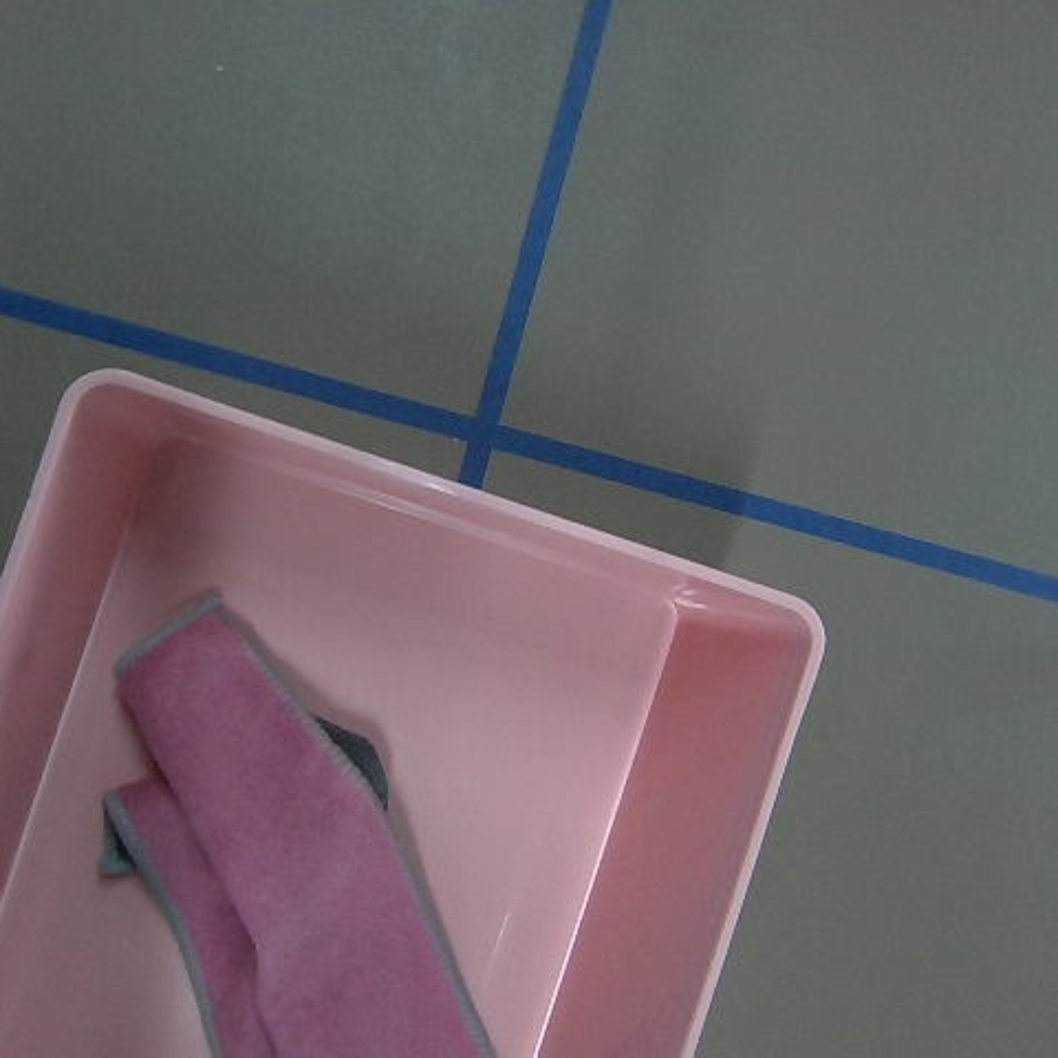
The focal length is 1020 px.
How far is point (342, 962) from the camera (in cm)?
37.2
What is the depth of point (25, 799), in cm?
37.9
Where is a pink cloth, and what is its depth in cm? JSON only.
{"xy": [263, 832], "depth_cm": 37.5}
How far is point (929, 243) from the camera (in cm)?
42.6
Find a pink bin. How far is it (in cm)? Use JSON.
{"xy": [578, 699], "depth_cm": 41.4}
